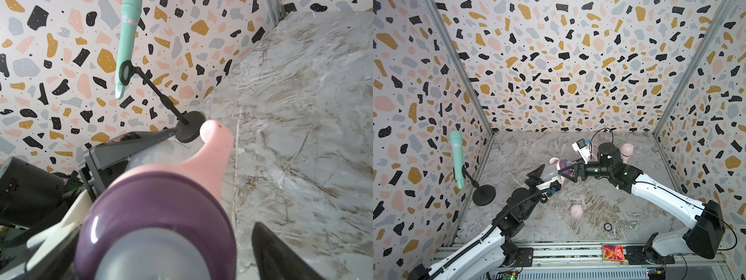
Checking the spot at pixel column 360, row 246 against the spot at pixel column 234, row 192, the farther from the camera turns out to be the spot at pixel column 234, row 192.
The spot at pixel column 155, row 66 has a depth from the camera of 58.5 centimetres.
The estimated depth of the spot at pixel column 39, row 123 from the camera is 52.1 centimetres.
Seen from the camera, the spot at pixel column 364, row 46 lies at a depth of 40.8 centimetres.
